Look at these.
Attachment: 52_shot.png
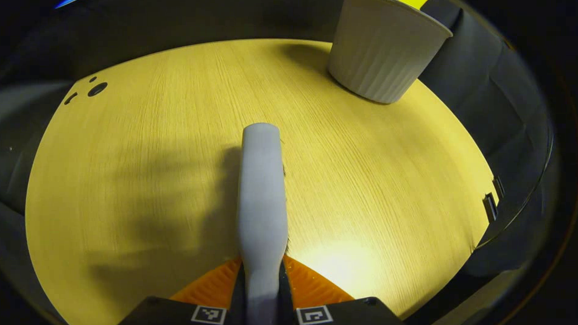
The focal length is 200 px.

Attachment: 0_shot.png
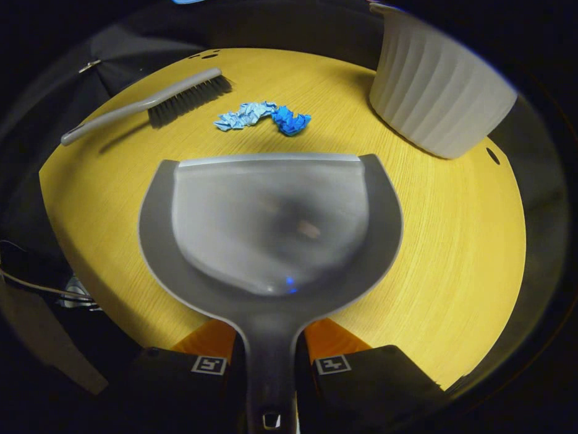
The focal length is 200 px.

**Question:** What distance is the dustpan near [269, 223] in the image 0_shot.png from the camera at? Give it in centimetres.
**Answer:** 17.0 cm

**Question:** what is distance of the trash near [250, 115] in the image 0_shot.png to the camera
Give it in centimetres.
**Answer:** 21.7 cm

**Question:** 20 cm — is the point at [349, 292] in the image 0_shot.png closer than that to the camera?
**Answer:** yes

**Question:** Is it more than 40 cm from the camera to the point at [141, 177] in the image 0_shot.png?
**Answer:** no

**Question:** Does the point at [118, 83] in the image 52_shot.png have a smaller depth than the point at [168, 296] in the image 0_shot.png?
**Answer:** no

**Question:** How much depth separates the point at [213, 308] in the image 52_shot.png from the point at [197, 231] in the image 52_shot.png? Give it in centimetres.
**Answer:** 9.5 cm

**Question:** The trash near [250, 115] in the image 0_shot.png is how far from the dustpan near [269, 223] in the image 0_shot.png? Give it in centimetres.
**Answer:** 16.4 cm

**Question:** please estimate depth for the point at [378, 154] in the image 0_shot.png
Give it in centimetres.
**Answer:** 22.4 cm

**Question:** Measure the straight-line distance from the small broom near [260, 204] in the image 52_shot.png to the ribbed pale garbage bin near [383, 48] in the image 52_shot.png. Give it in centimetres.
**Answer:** 29.4 cm

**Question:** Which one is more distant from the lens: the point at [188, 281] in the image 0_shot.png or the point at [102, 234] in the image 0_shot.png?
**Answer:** the point at [102, 234] in the image 0_shot.png

